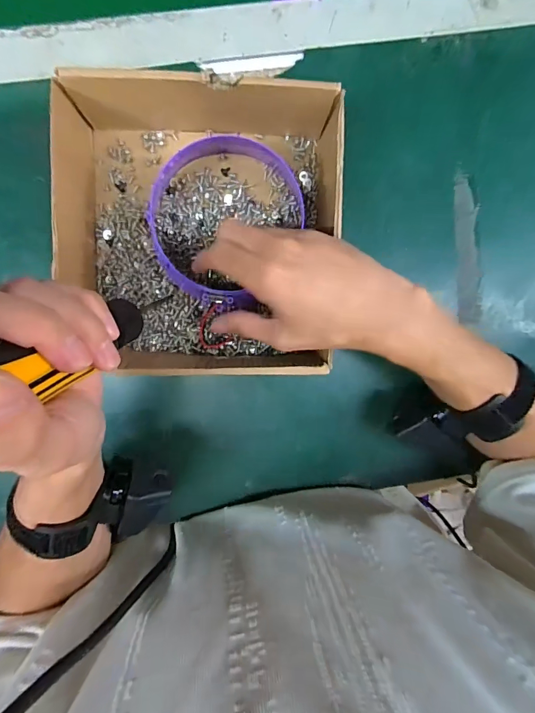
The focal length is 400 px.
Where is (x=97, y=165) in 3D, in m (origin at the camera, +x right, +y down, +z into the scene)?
(-0.141, -0.158, 0.330)

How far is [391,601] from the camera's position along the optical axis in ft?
0.77

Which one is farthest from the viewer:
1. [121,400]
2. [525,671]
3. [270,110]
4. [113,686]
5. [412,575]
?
[121,400]

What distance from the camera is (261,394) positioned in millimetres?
386

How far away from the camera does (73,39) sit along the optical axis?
32.0 centimetres

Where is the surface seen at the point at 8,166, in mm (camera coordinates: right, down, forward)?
(-220, -161, 338)

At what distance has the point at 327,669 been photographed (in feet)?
0.67

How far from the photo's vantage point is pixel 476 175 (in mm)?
355

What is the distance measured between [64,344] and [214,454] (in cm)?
25.4

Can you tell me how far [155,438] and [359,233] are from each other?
270 mm

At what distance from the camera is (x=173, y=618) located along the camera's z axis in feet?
0.82

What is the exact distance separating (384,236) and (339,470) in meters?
0.22

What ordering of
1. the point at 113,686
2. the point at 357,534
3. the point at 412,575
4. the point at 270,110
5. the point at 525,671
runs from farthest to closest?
1. the point at 270,110
2. the point at 357,534
3. the point at 412,575
4. the point at 113,686
5. the point at 525,671

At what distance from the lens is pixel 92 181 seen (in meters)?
0.33

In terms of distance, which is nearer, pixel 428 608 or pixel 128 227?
pixel 428 608

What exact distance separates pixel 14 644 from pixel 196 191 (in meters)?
0.35

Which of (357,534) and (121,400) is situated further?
(121,400)

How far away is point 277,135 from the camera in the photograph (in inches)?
13.34

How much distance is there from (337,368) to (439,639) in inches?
8.65

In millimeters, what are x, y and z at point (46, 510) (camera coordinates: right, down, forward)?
(-131, 91, 236)

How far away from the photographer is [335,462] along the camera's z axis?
38.2cm

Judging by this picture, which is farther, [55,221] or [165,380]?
[165,380]

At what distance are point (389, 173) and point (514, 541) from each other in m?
0.31
